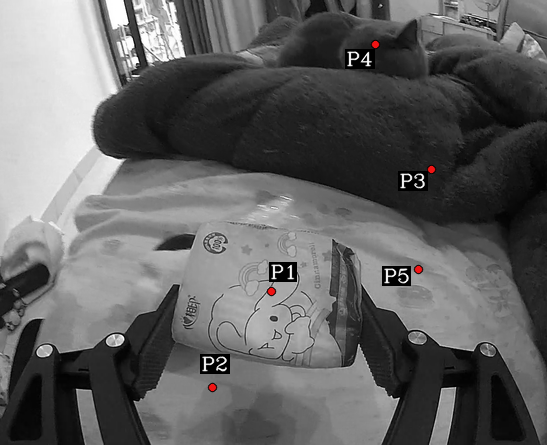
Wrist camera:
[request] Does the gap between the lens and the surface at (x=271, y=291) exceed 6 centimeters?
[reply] Yes
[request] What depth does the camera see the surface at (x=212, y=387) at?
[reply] About 13.7 centimeters
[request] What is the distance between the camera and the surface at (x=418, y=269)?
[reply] About 18.7 centimeters
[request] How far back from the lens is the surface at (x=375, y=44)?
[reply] About 23.5 centimeters
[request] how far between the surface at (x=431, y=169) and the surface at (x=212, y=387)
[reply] About 24.4 centimeters
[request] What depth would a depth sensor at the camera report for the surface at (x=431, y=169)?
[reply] About 20.8 centimeters
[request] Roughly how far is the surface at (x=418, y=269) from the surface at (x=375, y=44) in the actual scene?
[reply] About 24.2 centimeters
